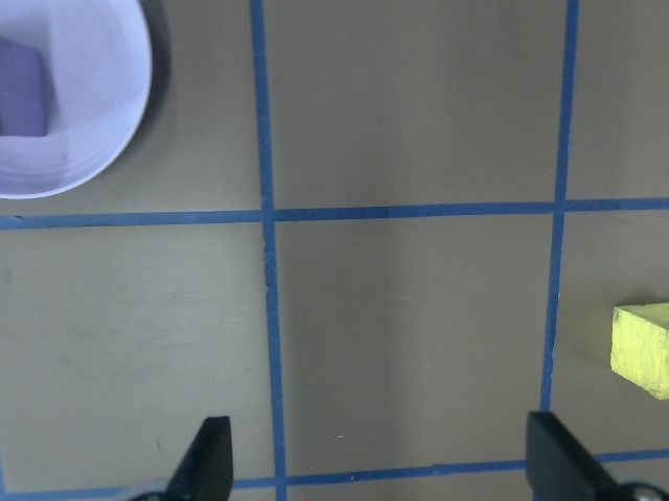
[request] What's the range from the camera to the spot at pixel (595, 257)? Tell me briefly.
[reply] In camera coordinates, the spot at pixel (595, 257) has a depth of 412 mm.
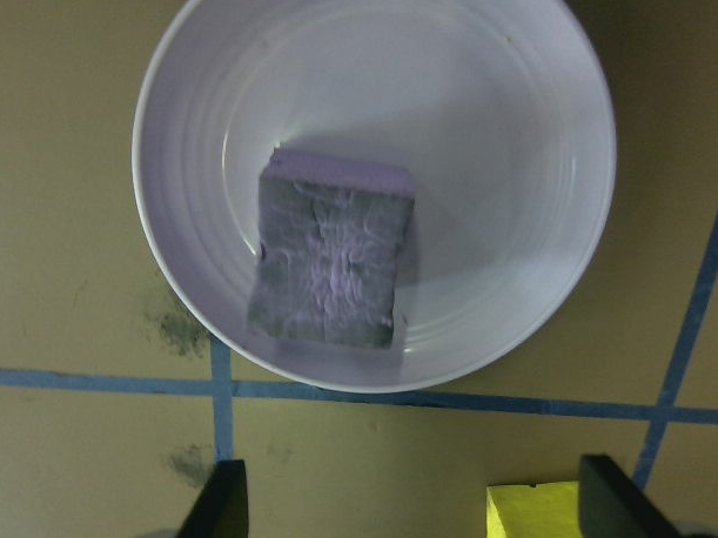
[request] What's the range from the camera to the spot at pixel (586, 354)? Tell me briefly.
[reply] In camera coordinates, the spot at pixel (586, 354) has a depth of 282 mm.
